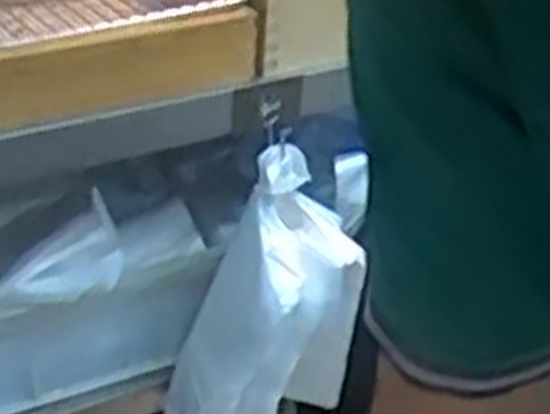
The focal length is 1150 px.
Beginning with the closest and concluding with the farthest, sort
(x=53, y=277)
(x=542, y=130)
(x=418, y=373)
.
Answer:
1. (x=542, y=130)
2. (x=418, y=373)
3. (x=53, y=277)

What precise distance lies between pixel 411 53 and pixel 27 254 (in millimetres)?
724

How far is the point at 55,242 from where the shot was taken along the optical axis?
0.97 metres

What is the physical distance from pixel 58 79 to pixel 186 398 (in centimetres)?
31.6

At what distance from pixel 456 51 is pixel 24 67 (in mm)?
577

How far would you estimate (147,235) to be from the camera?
106.1 cm

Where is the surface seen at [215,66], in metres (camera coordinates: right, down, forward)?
(-0.046, -0.108, 0.887)

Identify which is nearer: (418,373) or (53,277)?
(418,373)

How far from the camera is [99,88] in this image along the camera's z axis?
0.87 meters

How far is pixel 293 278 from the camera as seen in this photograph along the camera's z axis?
3.027 ft

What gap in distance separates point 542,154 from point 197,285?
2.577ft

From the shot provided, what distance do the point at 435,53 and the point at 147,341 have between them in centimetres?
79.6

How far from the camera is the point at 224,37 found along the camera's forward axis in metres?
0.89

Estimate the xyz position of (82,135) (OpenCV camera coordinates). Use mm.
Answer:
(-150, -56, 891)

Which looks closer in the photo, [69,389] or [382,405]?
[382,405]

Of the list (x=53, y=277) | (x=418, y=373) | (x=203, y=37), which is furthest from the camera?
(x=53, y=277)

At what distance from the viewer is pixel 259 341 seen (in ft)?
3.12

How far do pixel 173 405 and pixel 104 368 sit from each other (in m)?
0.08

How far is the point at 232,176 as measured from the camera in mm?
1119

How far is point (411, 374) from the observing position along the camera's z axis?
380 mm

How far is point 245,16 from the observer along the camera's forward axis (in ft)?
2.91

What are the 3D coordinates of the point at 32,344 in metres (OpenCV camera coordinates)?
(-0.212, 0.120, 0.995)
